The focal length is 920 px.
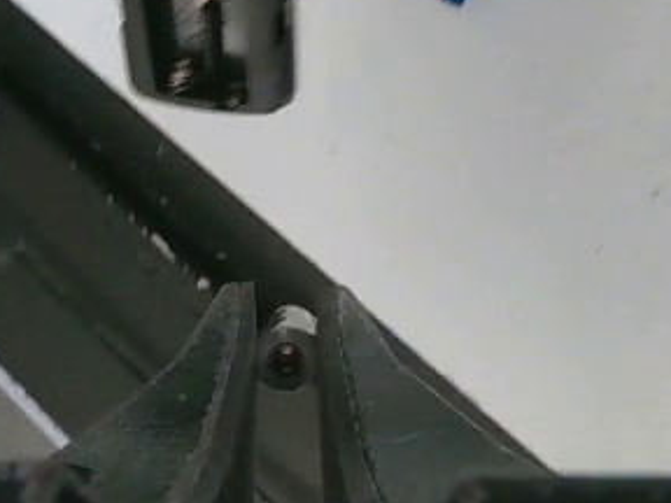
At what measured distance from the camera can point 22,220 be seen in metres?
0.432

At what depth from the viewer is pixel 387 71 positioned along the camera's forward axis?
344mm

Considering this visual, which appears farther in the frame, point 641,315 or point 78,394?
point 78,394

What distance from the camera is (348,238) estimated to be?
0.368 meters

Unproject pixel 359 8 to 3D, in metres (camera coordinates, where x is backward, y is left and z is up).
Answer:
(-0.342, -0.009, 0.093)

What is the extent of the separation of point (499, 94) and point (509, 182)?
0.107 feet

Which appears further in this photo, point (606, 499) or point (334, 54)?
point (334, 54)

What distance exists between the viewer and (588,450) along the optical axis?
348mm

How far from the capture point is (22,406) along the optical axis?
0.458 m

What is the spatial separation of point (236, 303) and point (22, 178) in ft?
1.085

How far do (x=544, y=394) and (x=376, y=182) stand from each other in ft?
0.335

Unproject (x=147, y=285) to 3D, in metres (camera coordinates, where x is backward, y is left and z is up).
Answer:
(-0.412, 0.085, -0.015)

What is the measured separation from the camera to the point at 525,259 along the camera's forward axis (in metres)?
0.340

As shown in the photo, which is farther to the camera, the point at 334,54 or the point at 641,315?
the point at 334,54

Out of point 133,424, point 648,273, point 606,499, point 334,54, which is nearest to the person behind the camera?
point 606,499

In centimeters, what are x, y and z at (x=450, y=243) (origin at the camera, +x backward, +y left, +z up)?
(-35.1, -4.4, 0.4)

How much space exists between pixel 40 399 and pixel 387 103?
9.27 inches

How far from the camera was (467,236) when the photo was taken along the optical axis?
1.139 feet

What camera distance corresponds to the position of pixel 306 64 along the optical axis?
1.170ft

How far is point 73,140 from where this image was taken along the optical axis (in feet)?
1.382

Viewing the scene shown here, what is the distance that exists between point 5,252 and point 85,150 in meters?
0.068

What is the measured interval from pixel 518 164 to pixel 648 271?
0.192 ft

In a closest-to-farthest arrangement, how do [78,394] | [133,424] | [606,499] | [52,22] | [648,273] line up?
[606,499], [133,424], [648,273], [52,22], [78,394]
